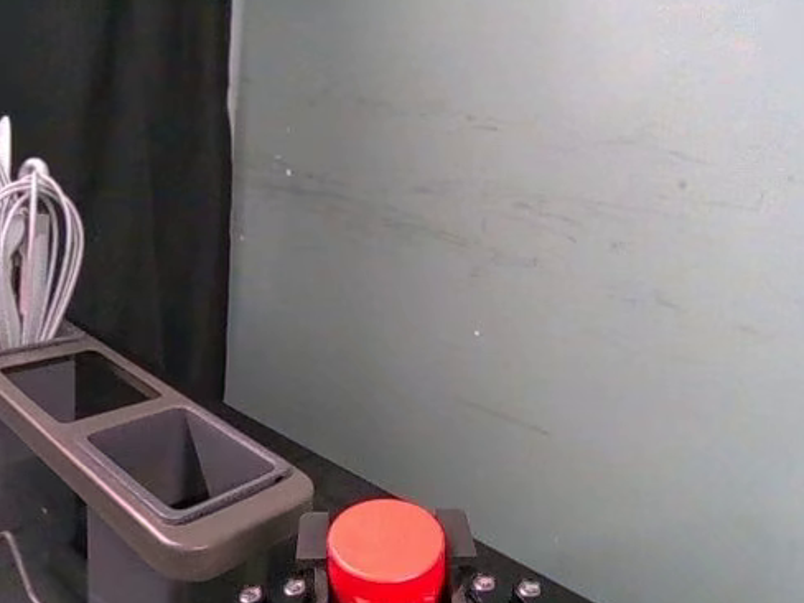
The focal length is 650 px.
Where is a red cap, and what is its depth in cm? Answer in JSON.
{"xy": [384, 542], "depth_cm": 13.1}
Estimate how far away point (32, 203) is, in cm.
28.8
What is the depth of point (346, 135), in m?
0.850
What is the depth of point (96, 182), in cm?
91.7
